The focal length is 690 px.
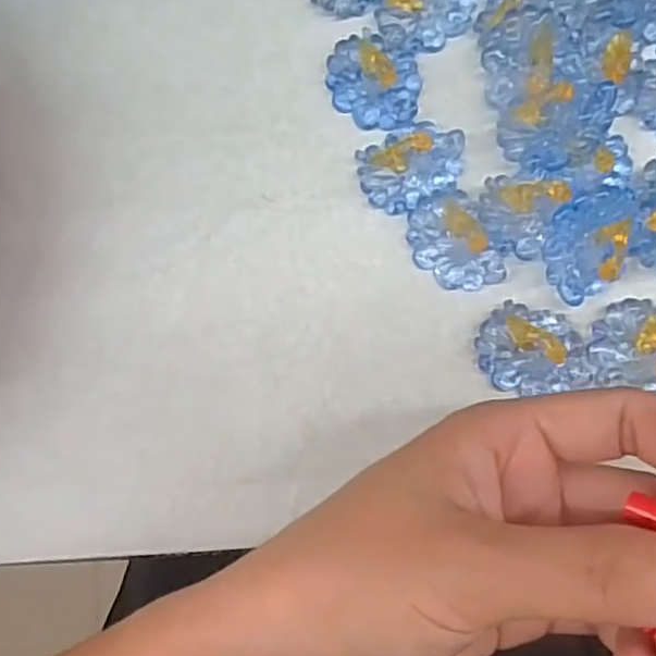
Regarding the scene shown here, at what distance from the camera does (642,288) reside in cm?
23.0

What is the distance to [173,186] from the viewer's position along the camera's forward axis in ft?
0.87

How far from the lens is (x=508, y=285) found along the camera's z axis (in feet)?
0.79

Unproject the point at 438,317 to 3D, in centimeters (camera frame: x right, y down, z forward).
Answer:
(3.9, -0.4, 24.2)

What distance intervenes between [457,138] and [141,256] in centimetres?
12.5

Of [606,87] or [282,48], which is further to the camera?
[282,48]

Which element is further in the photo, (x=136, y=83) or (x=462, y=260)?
(x=136, y=83)

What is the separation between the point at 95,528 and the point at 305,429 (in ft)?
0.28

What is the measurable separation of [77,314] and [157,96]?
3.52 inches

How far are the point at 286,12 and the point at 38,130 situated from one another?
10.7 centimetres

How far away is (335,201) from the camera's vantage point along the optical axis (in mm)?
252

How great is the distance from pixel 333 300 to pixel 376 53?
89 millimetres

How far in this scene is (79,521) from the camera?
256mm

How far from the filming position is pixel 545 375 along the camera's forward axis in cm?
23.2

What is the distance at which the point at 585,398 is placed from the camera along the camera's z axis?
0.17m

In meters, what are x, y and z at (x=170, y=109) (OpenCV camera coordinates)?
(-0.061, -0.084, 0.269)

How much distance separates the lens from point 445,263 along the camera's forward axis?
24.2 centimetres

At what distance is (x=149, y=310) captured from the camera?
0.853ft

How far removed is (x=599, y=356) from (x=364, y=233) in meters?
0.09

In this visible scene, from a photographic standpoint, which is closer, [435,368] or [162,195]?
[435,368]

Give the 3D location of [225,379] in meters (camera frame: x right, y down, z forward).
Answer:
(-0.037, 0.018, 0.252)
